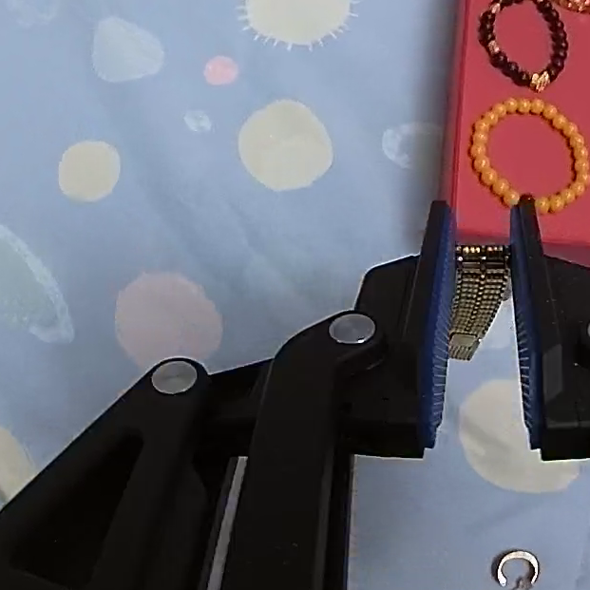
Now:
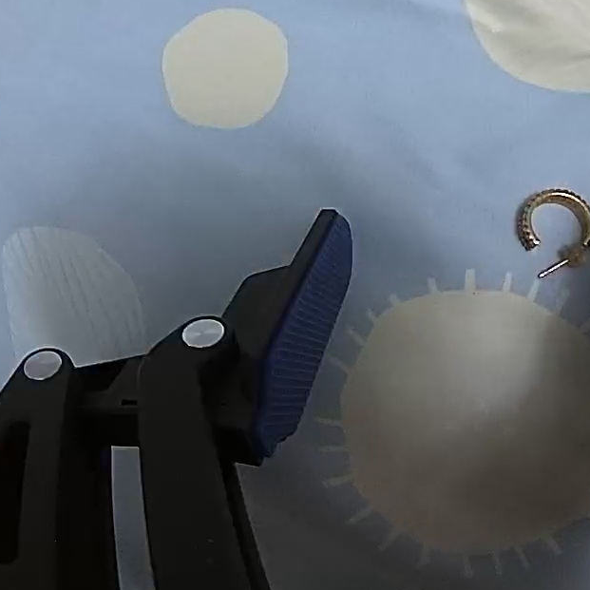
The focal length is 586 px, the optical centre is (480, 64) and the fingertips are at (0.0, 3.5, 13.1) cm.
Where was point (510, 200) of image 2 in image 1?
[489, 557]
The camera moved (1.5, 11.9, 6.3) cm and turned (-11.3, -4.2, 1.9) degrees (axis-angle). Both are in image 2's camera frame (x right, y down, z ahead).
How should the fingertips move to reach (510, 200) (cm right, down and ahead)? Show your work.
Match in image 1: (489, 557)
Lens distortion: too large to triangulate
Estimated depth ≈ 13.2 cm
Right of the camera = (x - centre x) × depth / focal length = (510 - 480) × 13.2 / 586 = 0.7 cm
Down from the camera = (y - centre y) × depth / focal length = (200 - 64) × 13.2 / 586 = 3.1 cm
Offset = (right, down, depth) - fingertips = (0.7, 3.1, 13.2) - (0.0, 3.5, 13.1) = (0.7, -0.4, 0.1) cm
If I closed now, would that point be between the fingertips? yes
